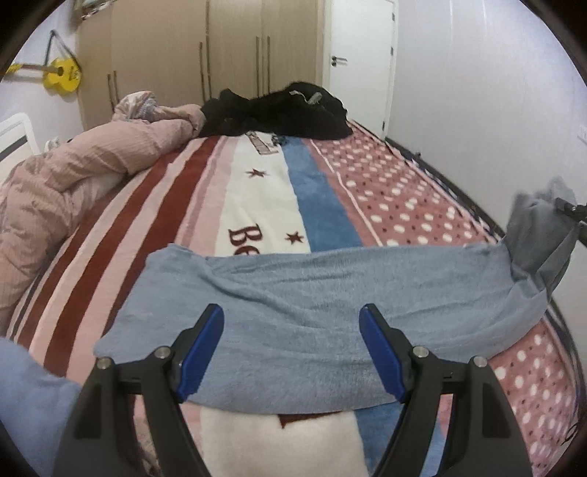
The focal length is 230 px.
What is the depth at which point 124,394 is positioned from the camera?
0.175ft

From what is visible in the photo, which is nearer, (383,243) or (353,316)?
(353,316)

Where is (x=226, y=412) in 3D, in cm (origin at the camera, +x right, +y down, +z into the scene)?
(-5.9, 15.0, 15.7)

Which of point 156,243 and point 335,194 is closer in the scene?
point 156,243

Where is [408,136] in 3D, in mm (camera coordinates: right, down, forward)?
(1283, -1216, 2005)

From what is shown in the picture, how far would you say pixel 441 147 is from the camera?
157.7 cm

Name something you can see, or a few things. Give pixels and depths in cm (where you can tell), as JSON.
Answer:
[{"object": "crumpled pink quilt", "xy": [73, 176]}, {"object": "yellow toy guitar", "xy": [61, 72]}, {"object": "plush blanket", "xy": [264, 198], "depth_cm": 40.9}]

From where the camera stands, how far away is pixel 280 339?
209 mm

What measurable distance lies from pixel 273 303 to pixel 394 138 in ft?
9.06

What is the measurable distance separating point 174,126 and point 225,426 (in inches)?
34.12

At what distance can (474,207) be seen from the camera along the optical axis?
134.8 centimetres

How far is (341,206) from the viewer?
1.281 feet

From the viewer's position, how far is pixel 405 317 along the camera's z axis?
0.22 meters

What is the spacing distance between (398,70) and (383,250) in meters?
2.71

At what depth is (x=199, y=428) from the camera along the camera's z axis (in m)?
0.14

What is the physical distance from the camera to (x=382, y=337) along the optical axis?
0.275 feet

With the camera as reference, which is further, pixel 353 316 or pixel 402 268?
pixel 402 268

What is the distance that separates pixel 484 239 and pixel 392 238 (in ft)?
0.74
